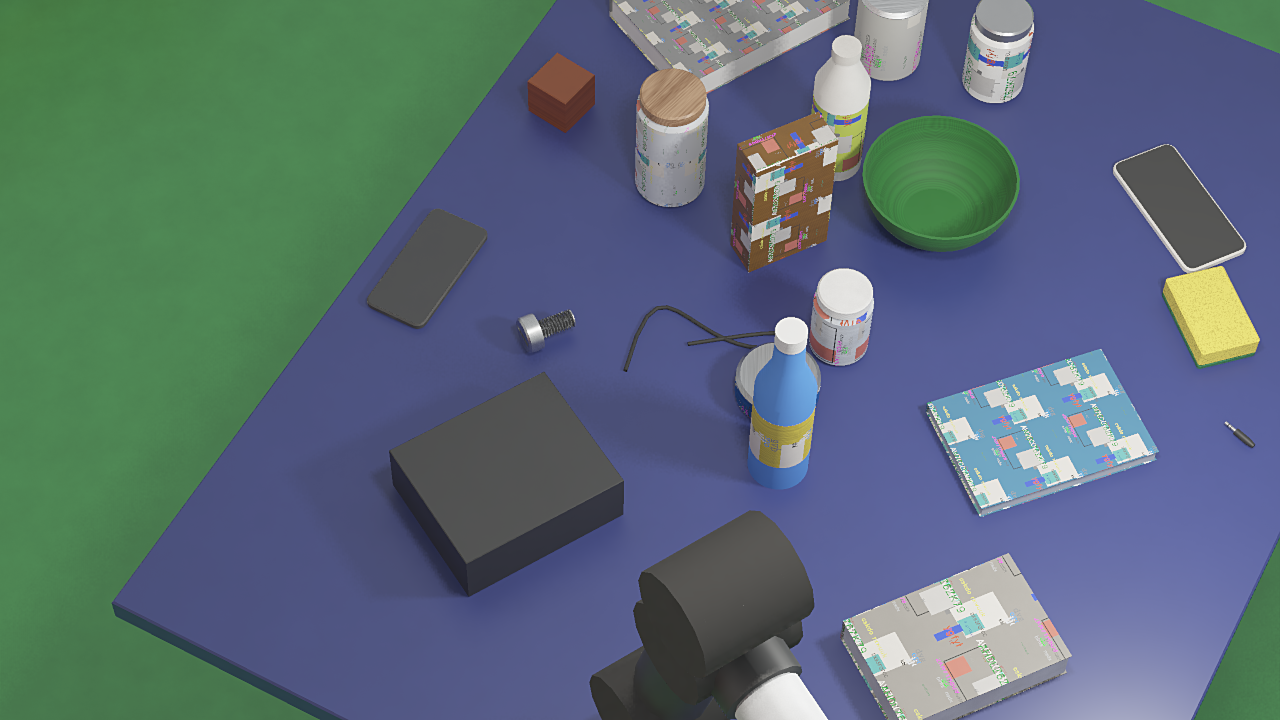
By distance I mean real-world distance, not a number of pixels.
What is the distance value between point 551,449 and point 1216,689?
45.42 inches

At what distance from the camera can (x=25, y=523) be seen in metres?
3.530

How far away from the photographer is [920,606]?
2.598 metres

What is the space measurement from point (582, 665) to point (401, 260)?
1.648 ft

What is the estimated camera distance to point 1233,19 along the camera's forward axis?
4036mm

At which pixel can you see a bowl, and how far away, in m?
[940, 182], 2.917 m

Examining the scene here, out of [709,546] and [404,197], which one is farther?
[404,197]

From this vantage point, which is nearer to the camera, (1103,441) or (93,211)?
(1103,441)

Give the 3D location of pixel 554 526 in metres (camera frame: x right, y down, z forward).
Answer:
(-0.081, 0.159, 2.627)

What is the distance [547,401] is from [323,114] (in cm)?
133.6

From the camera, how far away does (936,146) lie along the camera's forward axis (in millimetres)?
2911

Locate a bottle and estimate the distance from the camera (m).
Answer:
(783, 411), 2.593 m

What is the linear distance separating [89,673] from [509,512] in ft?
3.288

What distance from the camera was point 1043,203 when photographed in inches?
114.62

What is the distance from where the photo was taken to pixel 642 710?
2.377m

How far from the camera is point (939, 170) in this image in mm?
2918

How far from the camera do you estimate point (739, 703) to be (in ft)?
7.207

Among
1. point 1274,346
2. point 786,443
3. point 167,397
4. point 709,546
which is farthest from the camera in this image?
point 167,397

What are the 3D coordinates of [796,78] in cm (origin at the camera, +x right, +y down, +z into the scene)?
(17.0, -30.7, 300.3)
